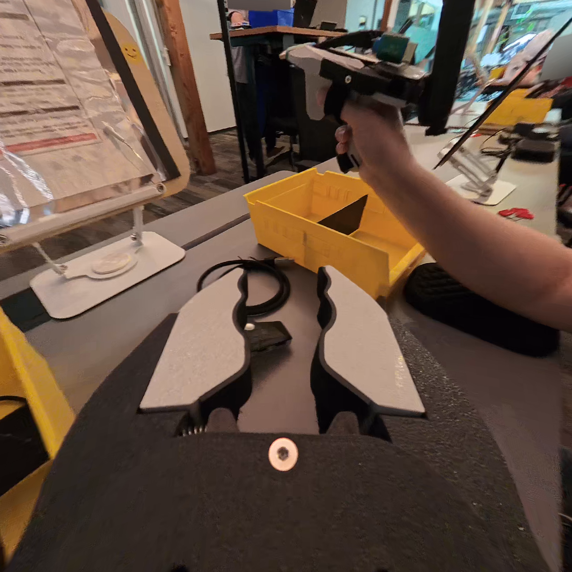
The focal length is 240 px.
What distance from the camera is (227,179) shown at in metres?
2.879

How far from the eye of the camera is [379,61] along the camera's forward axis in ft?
0.807

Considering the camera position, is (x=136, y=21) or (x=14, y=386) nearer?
(x=14, y=386)

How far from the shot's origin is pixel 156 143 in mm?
373

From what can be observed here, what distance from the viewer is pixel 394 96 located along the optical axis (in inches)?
9.22

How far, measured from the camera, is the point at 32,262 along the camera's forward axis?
1731 mm

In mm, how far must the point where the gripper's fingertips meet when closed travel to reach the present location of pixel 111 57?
416

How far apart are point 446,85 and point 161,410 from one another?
0.326m

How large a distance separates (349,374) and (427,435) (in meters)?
0.022

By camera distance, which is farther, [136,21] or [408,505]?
[136,21]

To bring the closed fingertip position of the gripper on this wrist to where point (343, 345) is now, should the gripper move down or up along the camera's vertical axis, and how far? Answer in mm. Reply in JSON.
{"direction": "down", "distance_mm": 28}

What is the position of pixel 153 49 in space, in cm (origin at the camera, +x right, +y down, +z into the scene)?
(-189.6, -339.3, 343.6)

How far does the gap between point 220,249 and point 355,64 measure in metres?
0.355

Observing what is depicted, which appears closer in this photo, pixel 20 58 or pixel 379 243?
pixel 20 58

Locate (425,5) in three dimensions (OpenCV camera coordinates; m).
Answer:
(2.724, -5.479, 4.693)

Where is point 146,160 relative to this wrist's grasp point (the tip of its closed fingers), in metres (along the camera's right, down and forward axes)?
(-0.211, -0.182, 0.220)

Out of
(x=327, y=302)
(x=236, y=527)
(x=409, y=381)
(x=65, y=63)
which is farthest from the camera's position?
(x=65, y=63)

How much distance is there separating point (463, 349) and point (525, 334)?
0.076 metres

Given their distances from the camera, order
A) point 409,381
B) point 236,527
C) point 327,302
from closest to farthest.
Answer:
point 236,527, point 409,381, point 327,302

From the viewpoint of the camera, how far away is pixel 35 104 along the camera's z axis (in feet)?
0.917

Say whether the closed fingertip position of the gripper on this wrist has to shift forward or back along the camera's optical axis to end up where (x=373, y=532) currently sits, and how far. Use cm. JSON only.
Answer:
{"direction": "back", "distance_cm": 10.4}

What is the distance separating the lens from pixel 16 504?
205 millimetres

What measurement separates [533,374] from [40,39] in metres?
0.688

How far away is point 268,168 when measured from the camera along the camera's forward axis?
3105 mm

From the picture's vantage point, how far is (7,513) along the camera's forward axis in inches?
7.92

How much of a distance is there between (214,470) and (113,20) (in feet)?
1.723

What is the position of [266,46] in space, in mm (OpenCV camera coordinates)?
(-188, -2345, 2354)
